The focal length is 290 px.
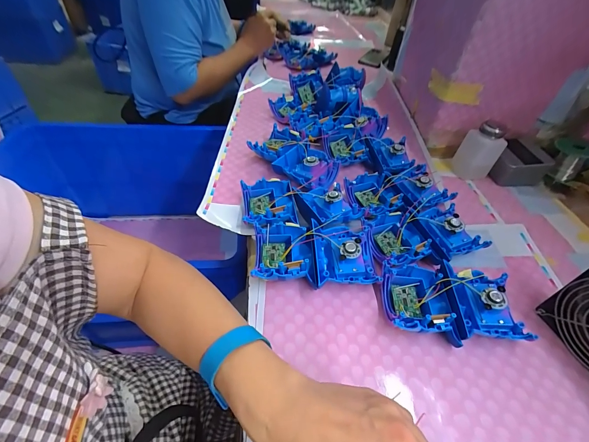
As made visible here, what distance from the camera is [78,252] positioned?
197 mm

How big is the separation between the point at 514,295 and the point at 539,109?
1.250 ft

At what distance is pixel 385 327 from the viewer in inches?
13.55

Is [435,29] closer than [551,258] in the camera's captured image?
No

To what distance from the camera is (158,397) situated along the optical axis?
0.39 meters

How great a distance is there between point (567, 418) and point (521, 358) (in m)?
0.06

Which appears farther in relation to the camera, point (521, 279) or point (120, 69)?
point (120, 69)

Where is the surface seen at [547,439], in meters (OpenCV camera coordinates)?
(0.239, 0.207, 0.276)

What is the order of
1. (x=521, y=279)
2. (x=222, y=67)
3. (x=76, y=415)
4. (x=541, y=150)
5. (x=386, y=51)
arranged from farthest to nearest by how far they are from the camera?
(x=386, y=51)
(x=222, y=67)
(x=541, y=150)
(x=521, y=279)
(x=76, y=415)

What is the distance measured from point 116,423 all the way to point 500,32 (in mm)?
704

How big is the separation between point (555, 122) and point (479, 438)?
1.939ft

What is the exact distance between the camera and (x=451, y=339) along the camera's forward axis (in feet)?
1.05

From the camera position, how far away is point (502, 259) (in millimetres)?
423

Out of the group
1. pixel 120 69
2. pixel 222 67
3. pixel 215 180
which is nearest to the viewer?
pixel 215 180

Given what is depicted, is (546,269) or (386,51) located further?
(386,51)

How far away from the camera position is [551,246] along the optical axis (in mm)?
452

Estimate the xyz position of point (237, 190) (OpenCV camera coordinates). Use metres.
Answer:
(-0.096, -0.052, 0.492)

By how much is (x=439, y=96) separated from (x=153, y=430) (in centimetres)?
64.3

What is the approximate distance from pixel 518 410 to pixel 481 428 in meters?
0.05

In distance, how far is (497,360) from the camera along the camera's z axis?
32.5 centimetres

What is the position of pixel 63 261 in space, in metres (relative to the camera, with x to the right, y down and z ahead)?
(-0.155, 0.028, 0.196)

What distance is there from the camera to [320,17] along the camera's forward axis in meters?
1.53

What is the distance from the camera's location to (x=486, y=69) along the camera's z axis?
47.8cm
